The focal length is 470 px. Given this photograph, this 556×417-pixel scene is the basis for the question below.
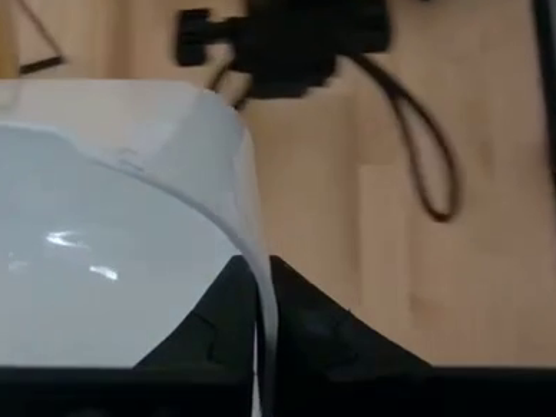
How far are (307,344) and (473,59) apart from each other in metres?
0.548

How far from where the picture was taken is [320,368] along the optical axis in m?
0.063

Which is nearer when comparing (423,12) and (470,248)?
(470,248)

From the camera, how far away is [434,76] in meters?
0.532

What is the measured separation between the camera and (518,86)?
53.6 centimetres

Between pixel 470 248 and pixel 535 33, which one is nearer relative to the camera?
pixel 470 248

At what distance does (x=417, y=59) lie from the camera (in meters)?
0.534

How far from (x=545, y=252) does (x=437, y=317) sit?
0.129m

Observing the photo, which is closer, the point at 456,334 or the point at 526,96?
the point at 456,334

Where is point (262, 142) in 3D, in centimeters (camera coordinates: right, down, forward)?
(-1.8, -7.1, 49.9)

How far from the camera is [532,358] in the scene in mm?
477

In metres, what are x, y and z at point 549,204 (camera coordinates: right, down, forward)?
(0.275, -0.005, 0.511)

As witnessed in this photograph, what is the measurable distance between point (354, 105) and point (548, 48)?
0.744 feet

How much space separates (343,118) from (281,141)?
72 millimetres

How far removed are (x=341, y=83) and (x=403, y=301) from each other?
0.239 metres

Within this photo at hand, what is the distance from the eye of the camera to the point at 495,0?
55.8cm

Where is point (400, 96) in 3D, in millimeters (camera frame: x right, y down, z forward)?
(131, -122, 523)

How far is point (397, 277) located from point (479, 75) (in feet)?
0.798

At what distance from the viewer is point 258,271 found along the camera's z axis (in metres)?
0.095

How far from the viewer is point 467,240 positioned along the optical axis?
1.627 ft

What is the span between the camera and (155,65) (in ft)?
1.667
